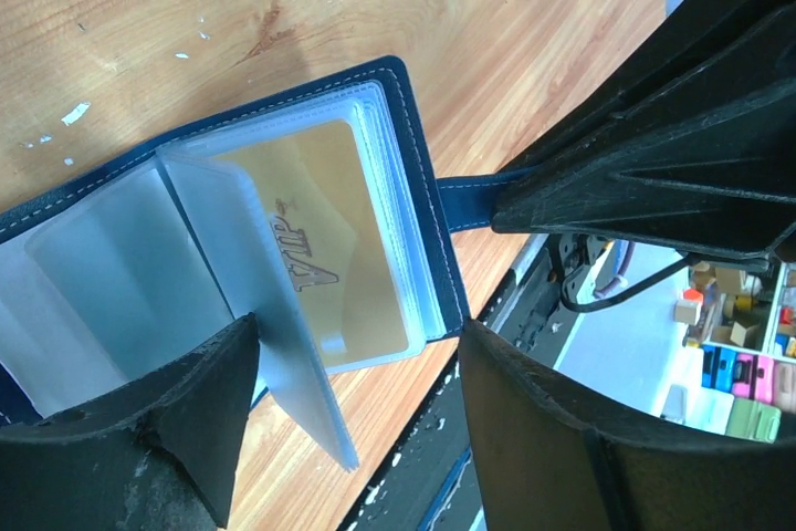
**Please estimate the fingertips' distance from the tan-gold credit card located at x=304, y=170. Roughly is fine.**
about 5 centimeters

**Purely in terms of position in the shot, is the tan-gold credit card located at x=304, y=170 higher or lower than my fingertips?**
higher

